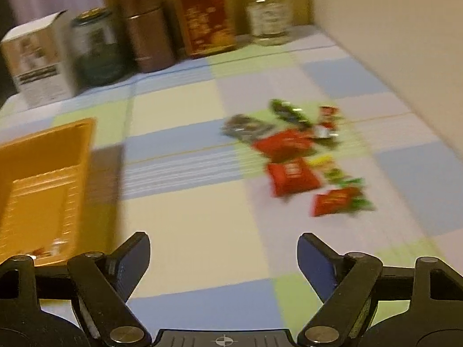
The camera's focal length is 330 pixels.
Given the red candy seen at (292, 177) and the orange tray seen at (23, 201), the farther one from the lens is the orange tray.
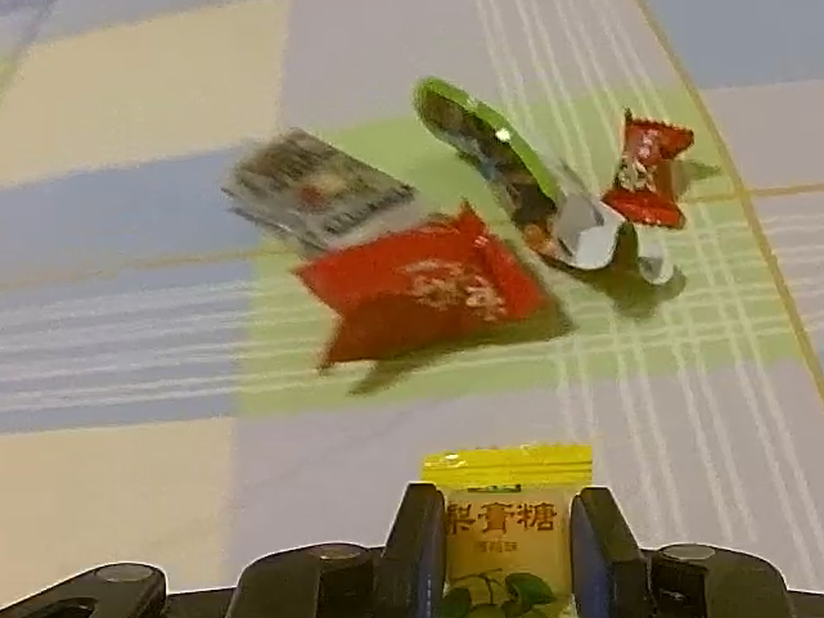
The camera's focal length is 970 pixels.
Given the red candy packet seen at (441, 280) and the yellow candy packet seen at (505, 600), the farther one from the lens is the red candy packet.
